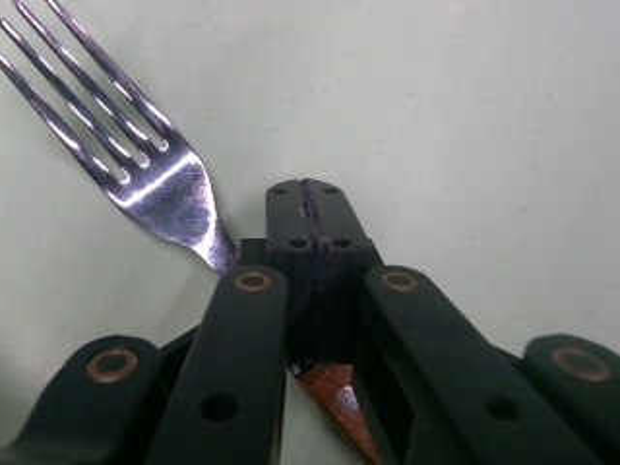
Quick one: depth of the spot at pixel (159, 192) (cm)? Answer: 10.6
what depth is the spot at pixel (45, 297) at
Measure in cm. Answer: 10.0
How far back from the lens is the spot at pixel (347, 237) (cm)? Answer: 8.3
